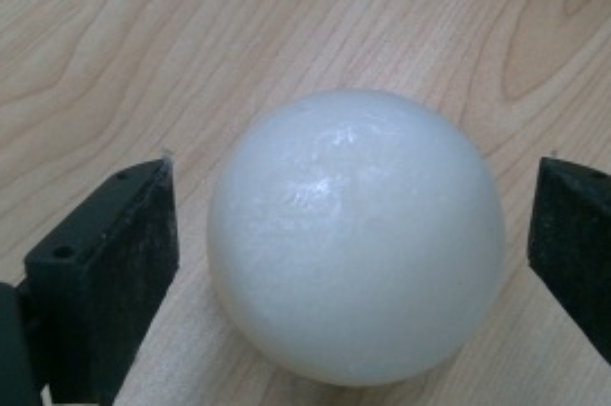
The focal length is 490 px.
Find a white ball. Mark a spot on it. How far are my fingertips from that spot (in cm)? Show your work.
Where the fingertips would meet: pixel (345, 191), depth: about 11.4 cm
White ball: pixel (358, 227), depth: about 9.9 cm
Forward = object depth - fingertip depth = 9.9 - 11.4 = -1.5 cm
Right of the fingertips: about 0.1 cm
Down from the fingertips: about 0.6 cm
Total distance = sqrt(forward^2 + right^2 + down^2) = sqrt((-1.5)^2 + 0.1^2 + 0.6^2) = 1.6 cm
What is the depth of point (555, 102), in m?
0.147
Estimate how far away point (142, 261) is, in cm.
8.0
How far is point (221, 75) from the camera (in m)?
0.154
